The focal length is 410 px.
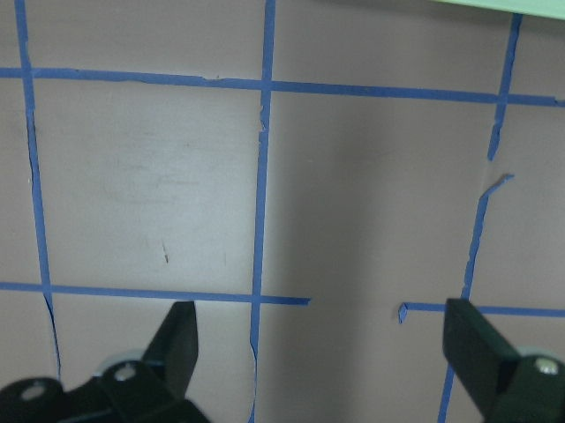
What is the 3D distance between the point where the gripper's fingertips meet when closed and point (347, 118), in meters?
0.290

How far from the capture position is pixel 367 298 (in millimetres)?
466

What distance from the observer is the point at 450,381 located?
0.495 meters

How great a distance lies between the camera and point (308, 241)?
1.470ft

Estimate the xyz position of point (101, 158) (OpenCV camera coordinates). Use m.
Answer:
(-0.192, -0.053, 0.422)

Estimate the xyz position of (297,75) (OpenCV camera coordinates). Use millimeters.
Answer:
(8, -132, 403)

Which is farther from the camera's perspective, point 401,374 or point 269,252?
point 401,374

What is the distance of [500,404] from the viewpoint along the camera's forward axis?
0.080m

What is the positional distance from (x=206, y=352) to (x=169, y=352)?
0.399 m

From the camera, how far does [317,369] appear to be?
49.2 centimetres

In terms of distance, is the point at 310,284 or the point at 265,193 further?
the point at 310,284

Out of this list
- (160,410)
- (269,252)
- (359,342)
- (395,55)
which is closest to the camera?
(160,410)

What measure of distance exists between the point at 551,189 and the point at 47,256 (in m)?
0.547

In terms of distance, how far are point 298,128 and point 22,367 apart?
43.4 centimetres

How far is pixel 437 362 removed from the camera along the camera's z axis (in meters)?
0.489

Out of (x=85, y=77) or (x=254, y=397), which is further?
(x=254, y=397)

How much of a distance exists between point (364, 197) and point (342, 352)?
188 mm

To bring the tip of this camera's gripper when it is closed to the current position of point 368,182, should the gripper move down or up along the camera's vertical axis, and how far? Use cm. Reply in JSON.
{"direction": "up", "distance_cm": 6.7}

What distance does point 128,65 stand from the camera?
1.310ft

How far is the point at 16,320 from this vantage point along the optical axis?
1.555ft

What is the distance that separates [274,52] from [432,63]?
0.503 feet

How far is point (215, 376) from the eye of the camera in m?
0.494

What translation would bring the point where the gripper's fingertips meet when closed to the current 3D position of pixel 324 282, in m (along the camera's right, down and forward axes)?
(0.028, 0.042, 0.302)

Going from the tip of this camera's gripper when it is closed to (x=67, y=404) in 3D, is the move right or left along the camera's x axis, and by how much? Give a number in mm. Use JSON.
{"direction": "left", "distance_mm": 63}

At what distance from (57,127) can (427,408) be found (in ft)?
1.730

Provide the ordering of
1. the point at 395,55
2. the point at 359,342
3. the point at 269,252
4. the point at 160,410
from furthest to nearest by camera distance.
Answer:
the point at 359,342 > the point at 269,252 > the point at 395,55 > the point at 160,410

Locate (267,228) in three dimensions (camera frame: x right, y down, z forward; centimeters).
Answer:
(-2.3, 2.0, 44.4)
